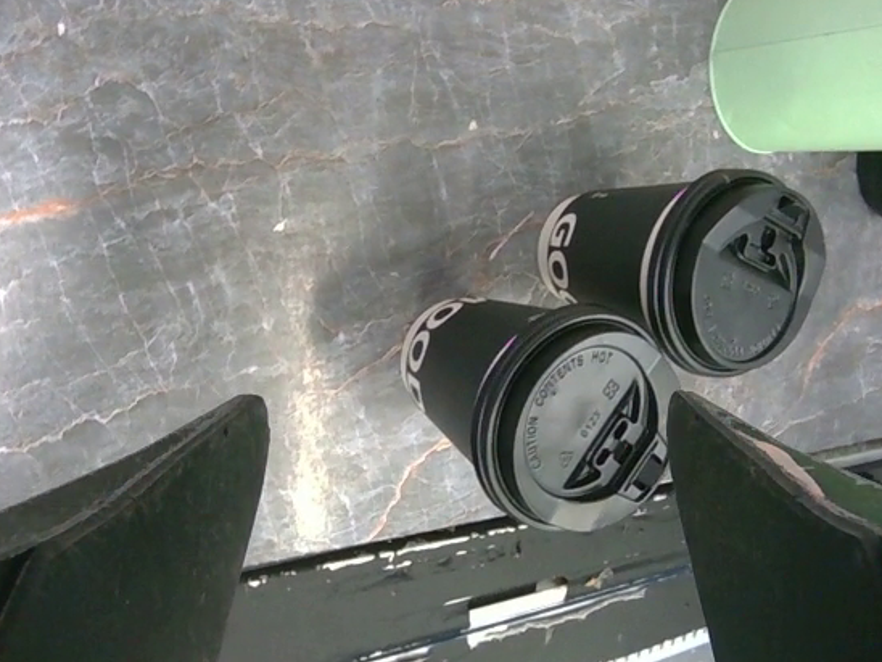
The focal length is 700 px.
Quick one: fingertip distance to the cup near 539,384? Around 9.7 centimeters to the cup near 539,384.
